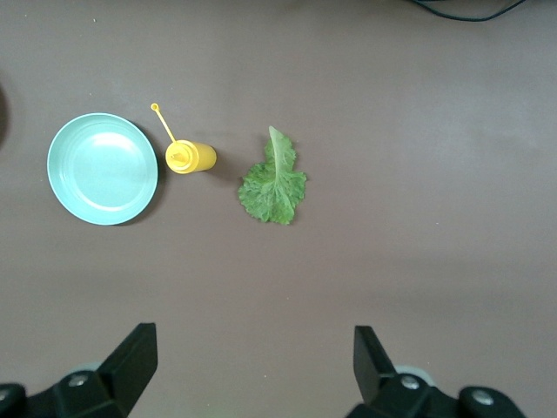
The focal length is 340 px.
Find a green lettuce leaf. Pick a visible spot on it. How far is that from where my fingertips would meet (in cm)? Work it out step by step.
Where the fingertips would meet: at (258, 333), depth ≈ 16.4 cm
Green lettuce leaf: at (274, 183), depth ≈ 60.2 cm
Ahead = object depth − fingertip depth = 60.2 − 16.4 = 43.8 cm
Right of the fingertips ≈ 0.0 cm
Down from the fingertips ≈ -10.8 cm
Total distance = √(ahead² + right² + down²) = √(43.8² + 0.0² + (-10.8)²) = 45.1 cm
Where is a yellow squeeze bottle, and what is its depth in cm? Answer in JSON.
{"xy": [192, 157], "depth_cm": 46.9}
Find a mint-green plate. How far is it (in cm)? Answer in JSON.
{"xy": [104, 169], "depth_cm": 61.3}
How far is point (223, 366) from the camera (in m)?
0.672
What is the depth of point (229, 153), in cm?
61.4
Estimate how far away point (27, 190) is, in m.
0.627
